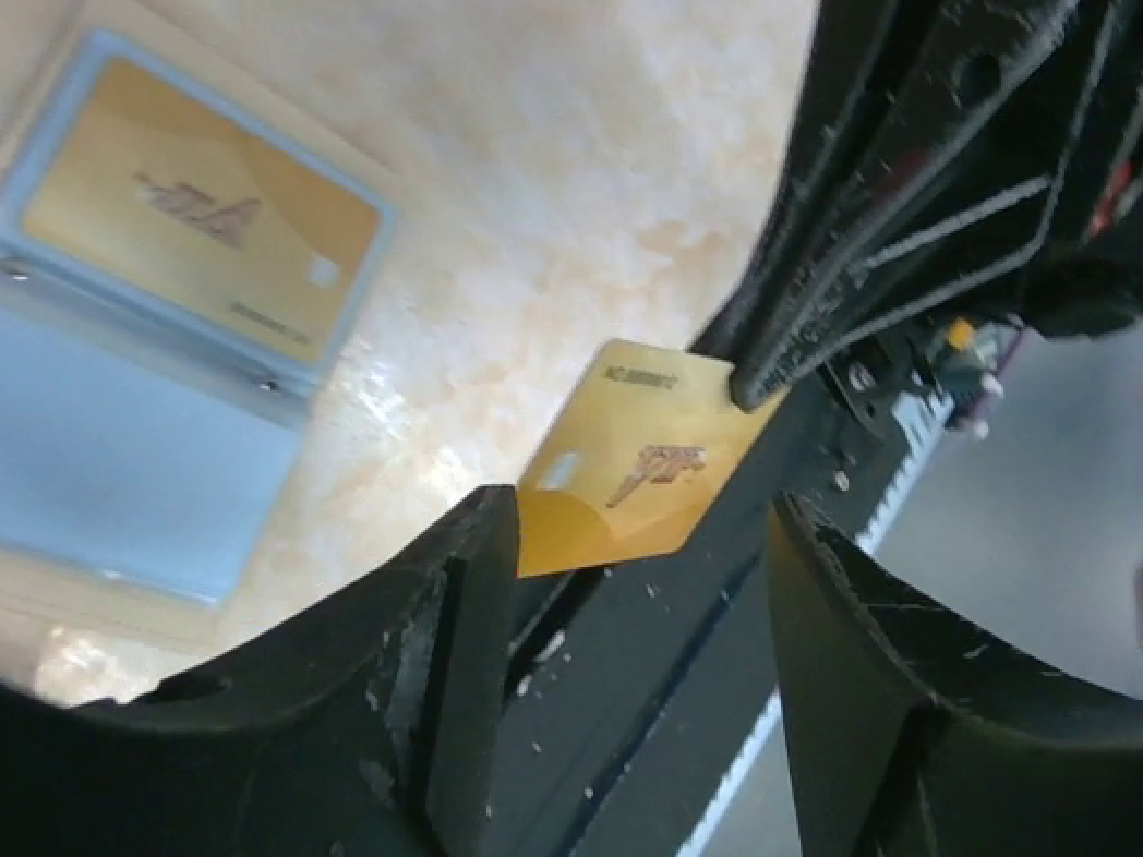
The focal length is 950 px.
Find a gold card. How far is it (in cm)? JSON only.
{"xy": [648, 439], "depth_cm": 18.9}
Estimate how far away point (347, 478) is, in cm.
30.3
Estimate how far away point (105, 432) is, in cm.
24.8
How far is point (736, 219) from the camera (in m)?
0.422
